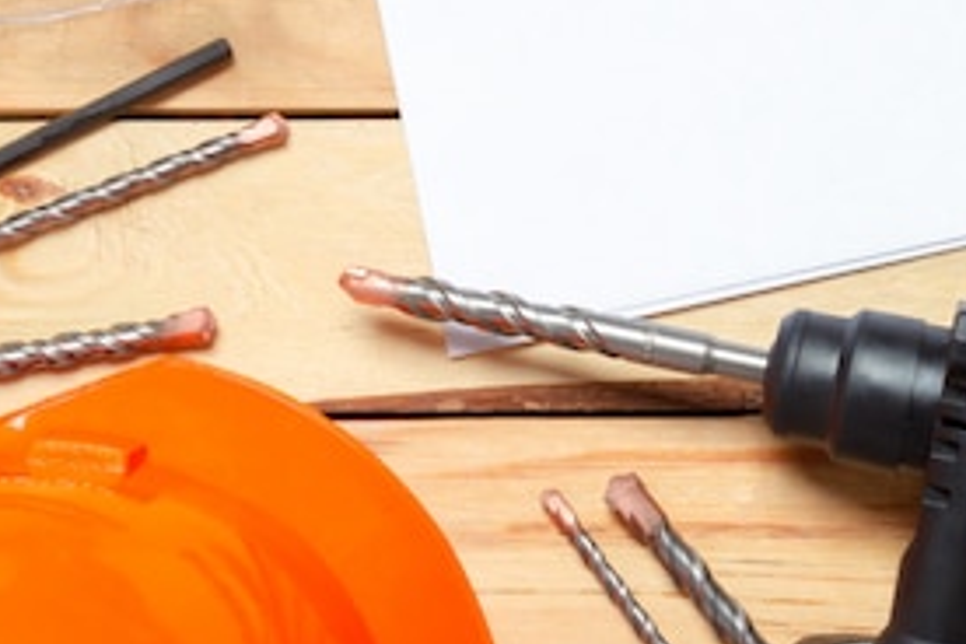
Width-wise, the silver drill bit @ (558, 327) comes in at 0.9 centimetres.
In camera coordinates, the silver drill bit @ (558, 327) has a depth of 77.1 centimetres.
